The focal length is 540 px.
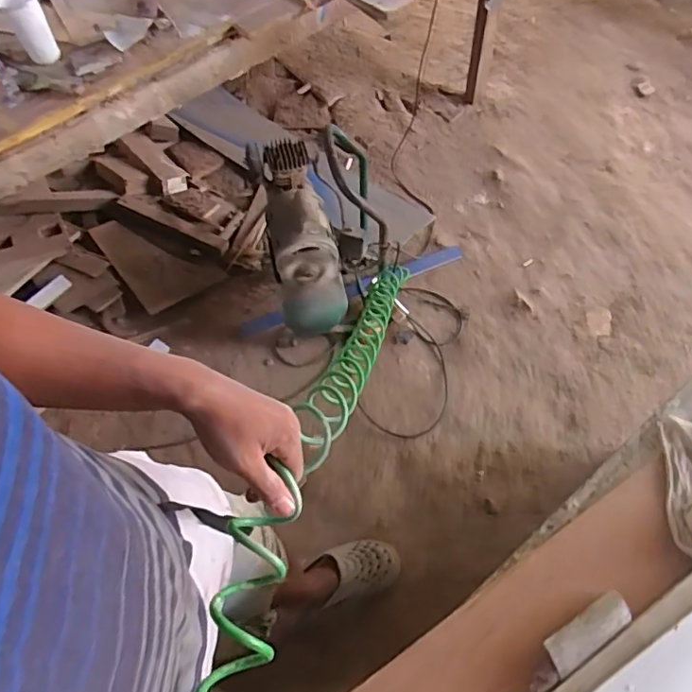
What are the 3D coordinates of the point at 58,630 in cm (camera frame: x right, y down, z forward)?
(-16.0, 15.7, 31.3)

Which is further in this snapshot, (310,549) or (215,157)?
(215,157)

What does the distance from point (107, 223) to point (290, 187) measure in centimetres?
73.9

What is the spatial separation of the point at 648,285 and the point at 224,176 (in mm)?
1498

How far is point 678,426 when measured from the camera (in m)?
0.732

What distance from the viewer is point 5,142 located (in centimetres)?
102.1

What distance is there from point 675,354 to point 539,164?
0.879 meters

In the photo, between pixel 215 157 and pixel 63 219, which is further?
pixel 215 157

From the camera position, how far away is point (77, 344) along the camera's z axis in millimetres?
461

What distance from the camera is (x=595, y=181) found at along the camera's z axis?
194.2 centimetres

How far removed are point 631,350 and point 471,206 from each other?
2.436 ft

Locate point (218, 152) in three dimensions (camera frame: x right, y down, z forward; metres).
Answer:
(-0.476, -0.727, 2.009)

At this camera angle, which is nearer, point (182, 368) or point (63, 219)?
point (182, 368)

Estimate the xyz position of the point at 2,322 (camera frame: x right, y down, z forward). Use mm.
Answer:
(-279, -19, 446)

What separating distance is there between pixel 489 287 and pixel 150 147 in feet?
4.343

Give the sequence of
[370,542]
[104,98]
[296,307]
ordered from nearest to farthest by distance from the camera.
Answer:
[104,98]
[370,542]
[296,307]

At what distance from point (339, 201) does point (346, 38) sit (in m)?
0.967

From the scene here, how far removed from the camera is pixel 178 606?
0.435 m

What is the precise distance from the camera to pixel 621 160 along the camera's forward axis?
1902mm

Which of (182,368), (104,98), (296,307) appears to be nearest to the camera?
(182,368)

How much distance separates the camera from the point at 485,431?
60.56 inches

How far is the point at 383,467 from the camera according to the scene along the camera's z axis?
1.509 m

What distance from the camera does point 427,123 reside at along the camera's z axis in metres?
2.045
